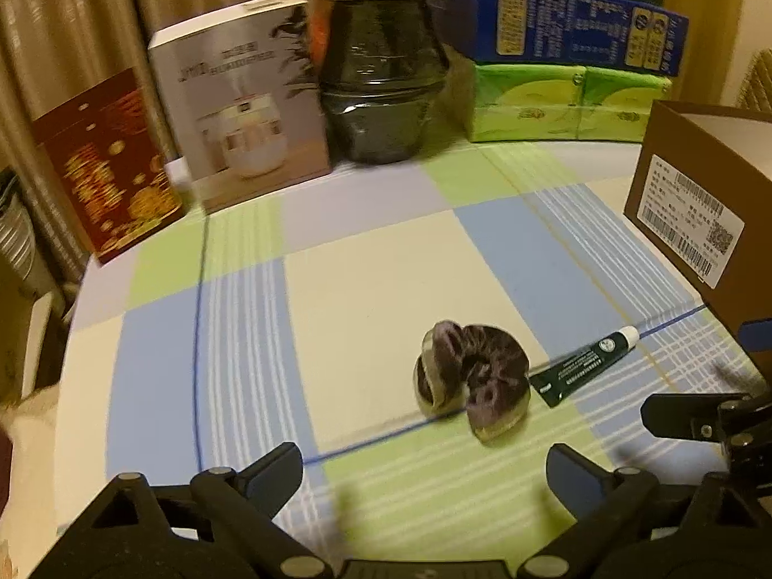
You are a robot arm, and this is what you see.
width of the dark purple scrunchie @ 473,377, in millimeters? roughly 60 mm
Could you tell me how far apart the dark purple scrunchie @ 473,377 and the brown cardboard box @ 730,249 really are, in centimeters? Around 21.4 cm, point to point.
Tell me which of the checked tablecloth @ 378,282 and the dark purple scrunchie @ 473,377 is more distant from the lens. The checked tablecloth.
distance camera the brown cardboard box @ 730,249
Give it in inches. About 9.3 in.
